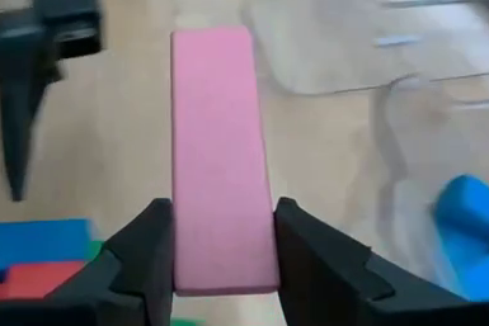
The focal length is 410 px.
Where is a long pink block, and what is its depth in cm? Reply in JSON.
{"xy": [216, 157], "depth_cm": 10.7}
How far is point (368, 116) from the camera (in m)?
0.318
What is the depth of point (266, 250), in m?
0.096
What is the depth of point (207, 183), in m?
0.104
